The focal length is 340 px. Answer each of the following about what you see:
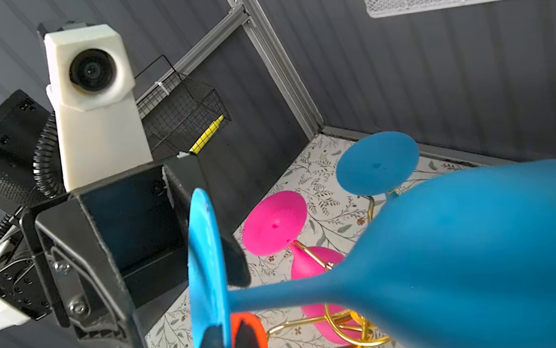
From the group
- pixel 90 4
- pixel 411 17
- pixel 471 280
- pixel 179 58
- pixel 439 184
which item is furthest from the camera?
pixel 179 58

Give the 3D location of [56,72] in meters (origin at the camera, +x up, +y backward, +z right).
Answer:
(0.042, -0.136, -0.098)

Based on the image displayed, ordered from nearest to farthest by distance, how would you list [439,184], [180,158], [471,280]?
[471,280] → [439,184] → [180,158]

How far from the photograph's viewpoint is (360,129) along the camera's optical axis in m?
0.901

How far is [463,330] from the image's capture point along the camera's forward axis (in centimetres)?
12.0

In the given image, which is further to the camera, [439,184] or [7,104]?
[7,104]

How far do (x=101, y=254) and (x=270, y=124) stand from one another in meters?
0.826

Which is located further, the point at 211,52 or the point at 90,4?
the point at 211,52

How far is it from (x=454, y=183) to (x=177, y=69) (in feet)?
2.240

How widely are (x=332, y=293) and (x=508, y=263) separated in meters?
0.056

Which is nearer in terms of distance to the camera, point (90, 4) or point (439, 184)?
point (439, 184)

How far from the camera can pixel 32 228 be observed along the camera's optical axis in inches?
6.06

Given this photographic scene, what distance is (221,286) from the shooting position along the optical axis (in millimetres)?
92

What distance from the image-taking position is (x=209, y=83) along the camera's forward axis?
799 millimetres

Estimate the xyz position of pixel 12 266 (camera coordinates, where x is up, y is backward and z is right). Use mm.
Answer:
(-64, -232, -198)

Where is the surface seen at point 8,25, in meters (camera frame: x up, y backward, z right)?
(0.252, -0.545, -0.492)

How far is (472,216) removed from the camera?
0.422ft

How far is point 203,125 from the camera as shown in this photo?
2.500ft

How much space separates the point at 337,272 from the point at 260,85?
2.634 ft

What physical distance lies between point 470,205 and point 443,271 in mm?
26

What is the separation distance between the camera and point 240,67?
84.1cm

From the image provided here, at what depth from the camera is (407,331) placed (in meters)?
0.124

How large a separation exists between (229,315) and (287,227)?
0.839 feet
